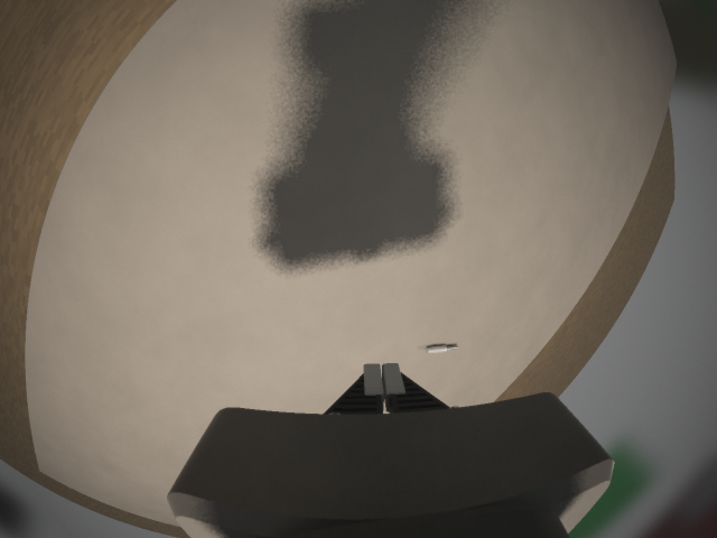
Work out how far the plug at (439, 349) is from the camera's viewpoint.
Options: 0.146 meters | 0.281 meters
0.281 meters
Need to know if the spot at pixel (332, 179) is further from the camera than the spot at pixel (527, 184).
Options: Yes | No
No
Compute the norm of the vector from the spot at pixel (159, 287) to the plug at (439, 349).
Options: 0.172 meters | 0.263 meters
0.263 meters
Given the spot at pixel (94, 404) and the spot at pixel (217, 164), return the one closer to the camera.
Options: the spot at pixel (94, 404) | the spot at pixel (217, 164)
the spot at pixel (217, 164)
Depth reading at the spot at pixel (159, 287)?
Options: 0.172 meters | 0.374 meters | 0.079 meters
0.172 meters
Range to the spot at pixel (561, 129)?
Options: 0.856 meters | 0.443 meters | 0.119 meters | 0.229 meters
0.229 meters
Measure the spot at pixel (217, 164) to the spot at pixel (527, 184), straight line.
Options: 0.112 meters | 0.270 meters | 0.174 meters | 0.419 meters
0.270 meters
How much distance separates the camera from the spot at pixel (198, 188)?
Options: 0.310 meters | 0.157 meters | 0.611 meters
0.157 meters
